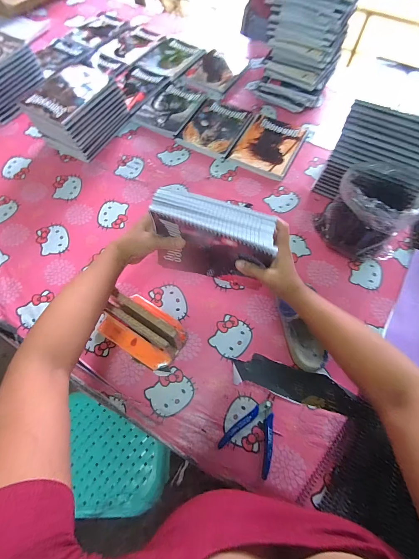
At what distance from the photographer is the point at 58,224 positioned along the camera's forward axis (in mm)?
664

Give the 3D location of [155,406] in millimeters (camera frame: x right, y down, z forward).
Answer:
(-96, 227, 489)

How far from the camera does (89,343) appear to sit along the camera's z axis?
53.8cm

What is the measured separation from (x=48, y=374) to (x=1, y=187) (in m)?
0.638

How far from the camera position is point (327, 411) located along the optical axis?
0.483 m

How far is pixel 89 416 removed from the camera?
1.574ft

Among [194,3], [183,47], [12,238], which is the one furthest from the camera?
[194,3]

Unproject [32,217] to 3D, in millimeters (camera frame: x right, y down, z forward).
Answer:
(-432, -150, 669)

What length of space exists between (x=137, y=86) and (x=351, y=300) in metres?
0.874

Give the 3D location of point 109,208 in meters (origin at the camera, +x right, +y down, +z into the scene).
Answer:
(-0.248, -0.177, 0.683)

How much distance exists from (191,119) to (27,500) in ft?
2.822

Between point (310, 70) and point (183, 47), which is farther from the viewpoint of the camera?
point (183, 47)

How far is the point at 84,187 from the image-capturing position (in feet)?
2.342

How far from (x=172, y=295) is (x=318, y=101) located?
0.751m

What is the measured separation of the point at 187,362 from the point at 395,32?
173.4 centimetres

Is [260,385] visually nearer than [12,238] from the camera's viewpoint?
Yes

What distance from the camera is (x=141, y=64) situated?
36.00 inches

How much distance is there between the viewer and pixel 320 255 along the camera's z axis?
24.41 inches

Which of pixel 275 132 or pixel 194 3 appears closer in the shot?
pixel 275 132

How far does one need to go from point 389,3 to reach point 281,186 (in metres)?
1.237

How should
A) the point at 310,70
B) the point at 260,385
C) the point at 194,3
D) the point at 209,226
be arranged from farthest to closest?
the point at 194,3 > the point at 310,70 > the point at 260,385 > the point at 209,226

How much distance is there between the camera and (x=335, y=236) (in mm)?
591

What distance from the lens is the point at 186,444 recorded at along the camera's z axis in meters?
0.462
